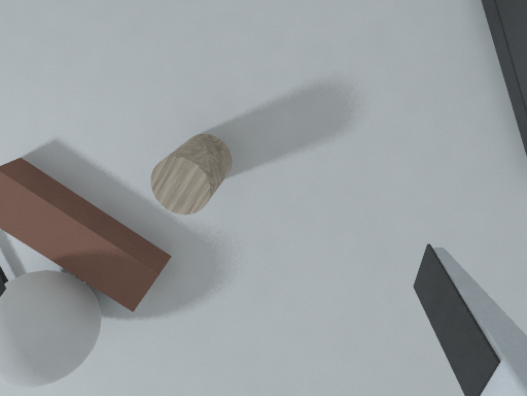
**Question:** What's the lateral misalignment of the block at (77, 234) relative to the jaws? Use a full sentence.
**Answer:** With respect to the gripper tips, the lateral displacement of the block at (77, 234) is 7.5cm to the left.

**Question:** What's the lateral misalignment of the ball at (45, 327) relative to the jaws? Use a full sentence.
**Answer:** With respect to the gripper tips, the lateral displacement of the ball at (45, 327) is 8.5cm to the left.

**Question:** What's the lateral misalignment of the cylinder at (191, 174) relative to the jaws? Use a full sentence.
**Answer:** With respect to the gripper tips, the lateral displacement of the cylinder at (191, 174) is 1.2cm to the left.

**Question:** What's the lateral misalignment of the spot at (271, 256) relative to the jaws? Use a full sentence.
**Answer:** With respect to the gripper tips, the lateral displacement of the spot at (271, 256) is 1.9cm to the right.

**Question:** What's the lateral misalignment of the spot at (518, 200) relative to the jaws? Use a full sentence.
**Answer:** With respect to the gripper tips, the lateral displacement of the spot at (518, 200) is 12.0cm to the right.

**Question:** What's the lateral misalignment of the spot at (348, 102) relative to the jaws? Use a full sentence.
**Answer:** With respect to the gripper tips, the lateral displacement of the spot at (348, 102) is 5.0cm to the right.

